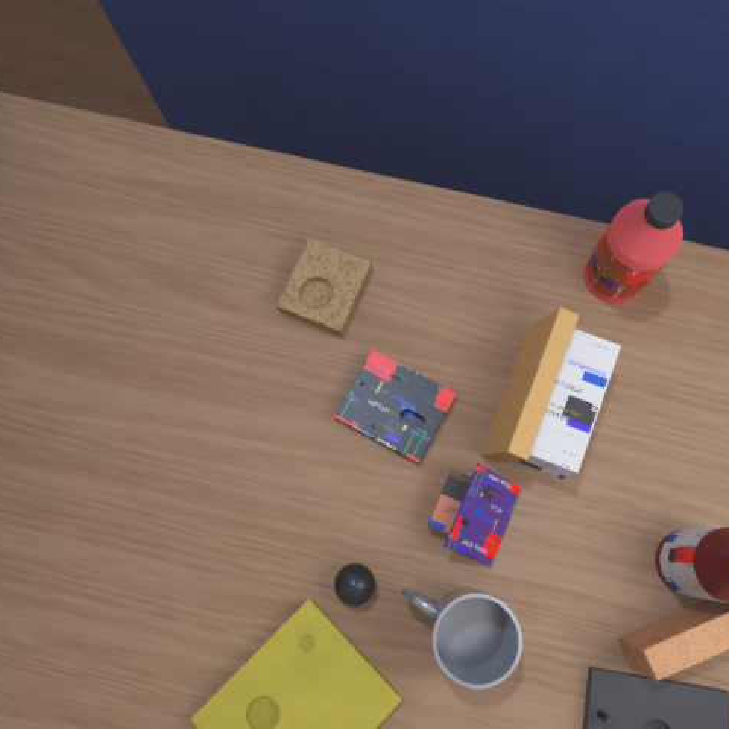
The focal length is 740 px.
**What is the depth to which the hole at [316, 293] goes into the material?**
0.3 inches

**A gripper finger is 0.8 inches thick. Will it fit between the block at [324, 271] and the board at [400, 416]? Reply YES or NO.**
YES

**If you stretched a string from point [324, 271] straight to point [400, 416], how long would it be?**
6.8 inches

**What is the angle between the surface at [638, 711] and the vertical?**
90 deg

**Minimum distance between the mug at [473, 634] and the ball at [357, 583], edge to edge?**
1.2 inches

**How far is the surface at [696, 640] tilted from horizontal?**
0 deg

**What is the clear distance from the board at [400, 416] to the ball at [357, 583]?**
4.4 inches

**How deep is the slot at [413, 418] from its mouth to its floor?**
0.6 inches

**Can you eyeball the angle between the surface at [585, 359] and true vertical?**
90 deg

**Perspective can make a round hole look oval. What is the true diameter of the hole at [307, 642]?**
0.6 inches

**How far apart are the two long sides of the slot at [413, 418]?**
0.6 inches

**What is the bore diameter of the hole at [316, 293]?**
1.4 inches

